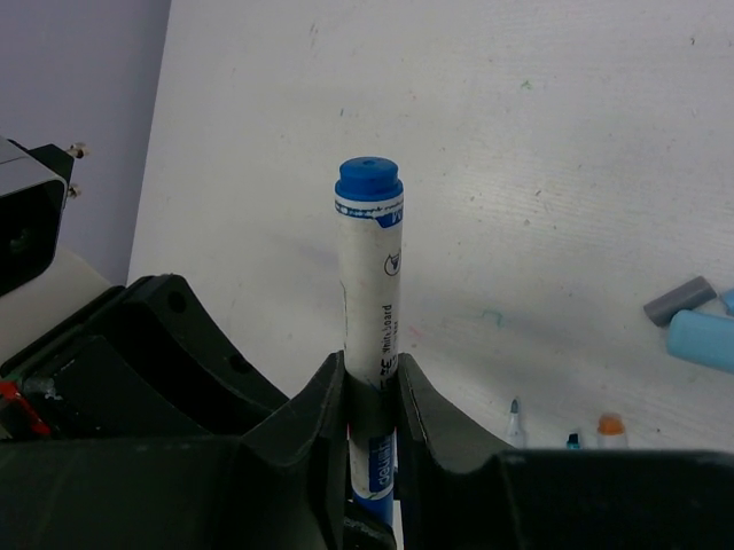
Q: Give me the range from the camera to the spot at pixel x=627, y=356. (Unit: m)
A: It's roughly 0.241 m from the lens.
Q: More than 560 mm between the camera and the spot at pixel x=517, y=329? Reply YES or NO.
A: NO
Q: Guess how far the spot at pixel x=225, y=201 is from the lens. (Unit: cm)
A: Close to 48.8 cm.
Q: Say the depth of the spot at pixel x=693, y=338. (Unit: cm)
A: Approximately 20.8 cm.
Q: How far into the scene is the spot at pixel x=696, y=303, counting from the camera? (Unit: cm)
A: It's 21.7 cm away.
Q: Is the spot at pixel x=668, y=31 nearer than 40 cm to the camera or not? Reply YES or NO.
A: YES
